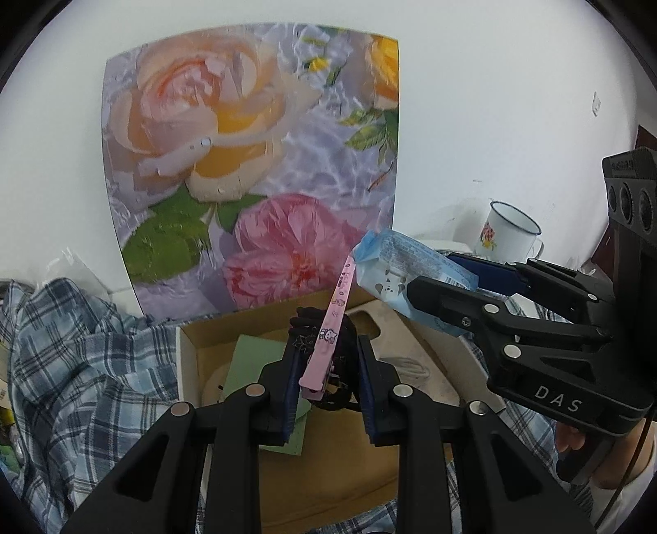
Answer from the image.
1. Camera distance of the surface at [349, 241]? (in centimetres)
26.9
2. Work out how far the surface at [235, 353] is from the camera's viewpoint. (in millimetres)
196
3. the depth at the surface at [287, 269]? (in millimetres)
262
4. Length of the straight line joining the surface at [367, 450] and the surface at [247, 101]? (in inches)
12.2
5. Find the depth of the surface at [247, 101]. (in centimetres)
17.1
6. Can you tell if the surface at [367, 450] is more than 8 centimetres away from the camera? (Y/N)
Y
